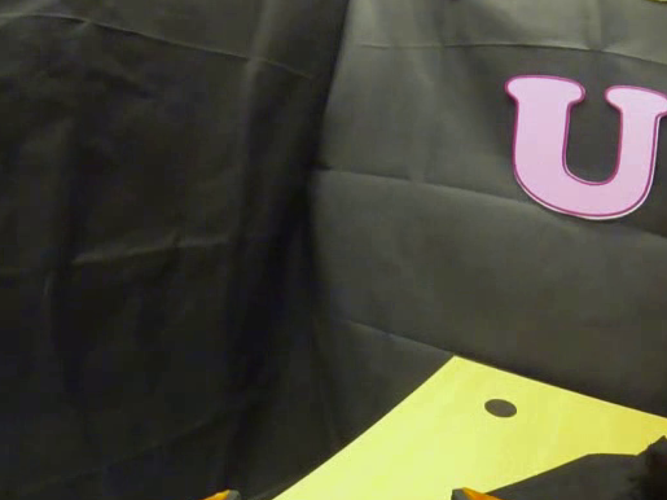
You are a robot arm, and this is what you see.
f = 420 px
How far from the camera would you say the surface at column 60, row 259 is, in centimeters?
Estimated at 44.0 centimeters.
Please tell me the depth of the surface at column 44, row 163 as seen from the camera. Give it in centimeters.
41.4 centimeters.
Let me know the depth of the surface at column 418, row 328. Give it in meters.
It's roughly 0.808 meters from the lens.
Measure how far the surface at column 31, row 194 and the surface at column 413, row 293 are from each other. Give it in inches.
It comes to 27.6 inches.
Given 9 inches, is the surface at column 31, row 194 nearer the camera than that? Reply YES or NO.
NO
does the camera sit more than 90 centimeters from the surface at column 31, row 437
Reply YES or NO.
NO
